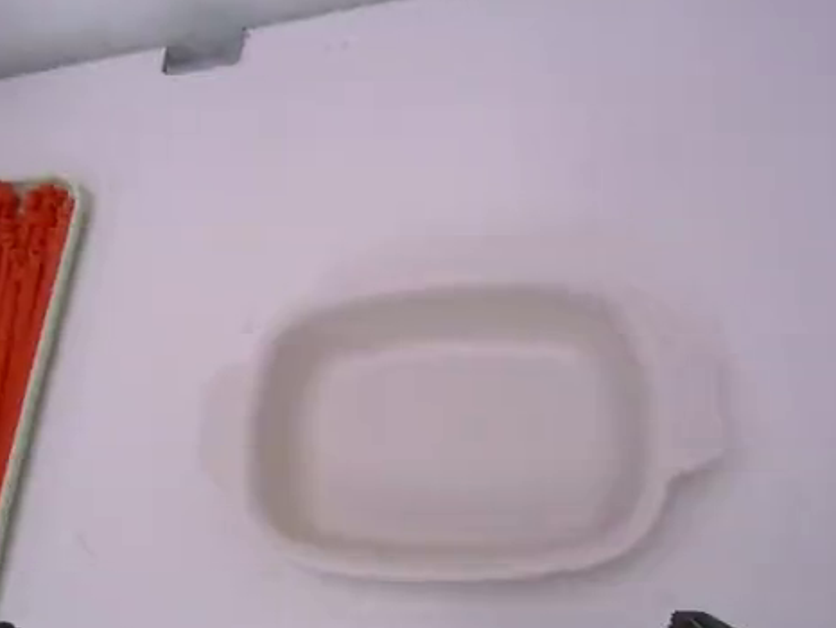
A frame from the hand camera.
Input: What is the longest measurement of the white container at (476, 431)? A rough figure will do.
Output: My estimate is 237mm.
